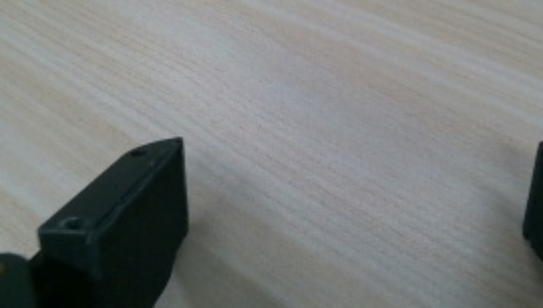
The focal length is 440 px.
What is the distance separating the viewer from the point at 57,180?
11.5cm

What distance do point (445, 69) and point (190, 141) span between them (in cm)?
7.4

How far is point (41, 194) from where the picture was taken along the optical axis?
0.114 m

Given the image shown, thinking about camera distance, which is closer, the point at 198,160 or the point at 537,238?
the point at 537,238

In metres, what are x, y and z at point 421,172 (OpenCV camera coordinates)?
(0.038, 0.005, 0.108)

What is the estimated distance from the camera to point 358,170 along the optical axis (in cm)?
10.9

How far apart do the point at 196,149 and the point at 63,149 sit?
0.114 feet

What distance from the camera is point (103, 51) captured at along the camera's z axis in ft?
0.435

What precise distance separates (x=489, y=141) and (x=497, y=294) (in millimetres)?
38

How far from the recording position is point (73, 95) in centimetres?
12.6

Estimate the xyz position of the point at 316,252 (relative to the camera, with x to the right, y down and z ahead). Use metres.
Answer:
(0.011, 0.023, 0.102)

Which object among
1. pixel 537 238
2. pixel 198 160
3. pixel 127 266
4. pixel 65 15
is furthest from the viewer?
pixel 65 15

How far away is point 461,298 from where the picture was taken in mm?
94

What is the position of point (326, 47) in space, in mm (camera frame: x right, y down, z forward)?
(16, -32, 127)

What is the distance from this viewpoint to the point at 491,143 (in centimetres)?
10.9

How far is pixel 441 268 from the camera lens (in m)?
0.097

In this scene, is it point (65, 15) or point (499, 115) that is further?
point (65, 15)

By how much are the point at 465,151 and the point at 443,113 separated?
1.2 centimetres

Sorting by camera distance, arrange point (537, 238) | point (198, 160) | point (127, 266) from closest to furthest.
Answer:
point (127, 266)
point (537, 238)
point (198, 160)

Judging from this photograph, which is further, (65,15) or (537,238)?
(65,15)

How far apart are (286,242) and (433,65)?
65 millimetres

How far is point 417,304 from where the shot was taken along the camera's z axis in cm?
9.5

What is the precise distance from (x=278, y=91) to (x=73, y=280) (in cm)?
7.6
